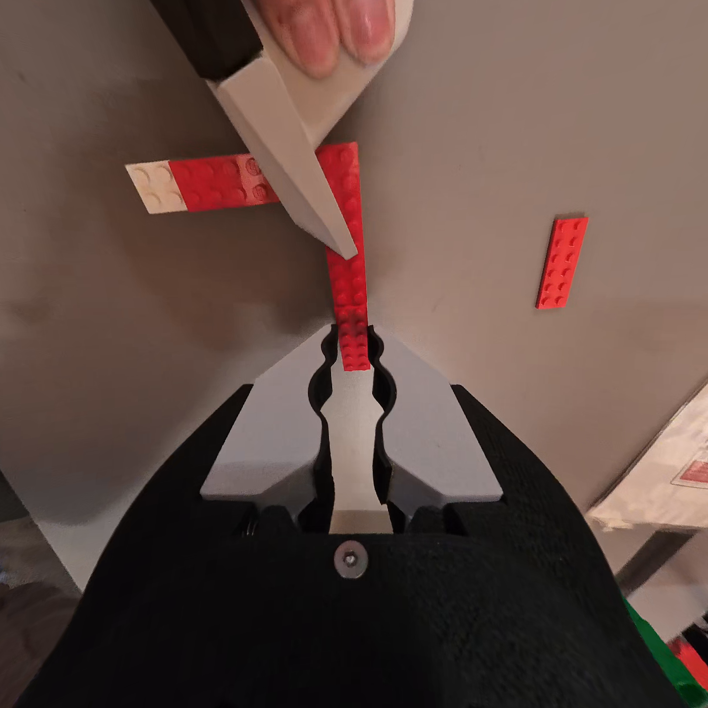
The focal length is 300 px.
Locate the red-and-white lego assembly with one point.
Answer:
[350, 282]

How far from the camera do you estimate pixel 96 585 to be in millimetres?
51

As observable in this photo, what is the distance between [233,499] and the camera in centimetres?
6.4

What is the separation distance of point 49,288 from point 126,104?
102 mm

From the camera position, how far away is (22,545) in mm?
1178

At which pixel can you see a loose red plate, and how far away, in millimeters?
[562,263], 163 millimeters

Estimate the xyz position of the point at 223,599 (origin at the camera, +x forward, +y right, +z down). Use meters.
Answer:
(0.046, -0.020, 0.038)

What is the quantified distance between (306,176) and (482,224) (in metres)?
0.105

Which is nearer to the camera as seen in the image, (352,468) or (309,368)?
(309,368)

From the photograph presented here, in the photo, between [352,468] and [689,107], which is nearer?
[689,107]

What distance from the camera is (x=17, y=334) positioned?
168 mm

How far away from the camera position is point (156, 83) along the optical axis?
4.80 inches

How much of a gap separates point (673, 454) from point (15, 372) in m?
0.474

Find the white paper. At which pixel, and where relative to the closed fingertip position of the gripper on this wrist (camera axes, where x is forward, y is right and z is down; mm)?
(659, 471), offset (97, 257, 112)

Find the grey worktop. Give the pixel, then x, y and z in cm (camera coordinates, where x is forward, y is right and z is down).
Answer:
(498, 115), at (13.3, 6.5, -10.7)

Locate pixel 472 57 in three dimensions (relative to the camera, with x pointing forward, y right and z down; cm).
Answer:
(12.3, 4.9, -12.3)

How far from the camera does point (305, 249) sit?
15.5cm

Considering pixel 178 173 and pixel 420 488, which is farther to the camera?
pixel 178 173

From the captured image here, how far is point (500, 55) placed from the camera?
12.3 centimetres

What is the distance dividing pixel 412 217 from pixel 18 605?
383 mm

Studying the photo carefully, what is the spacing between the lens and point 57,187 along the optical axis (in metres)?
0.137
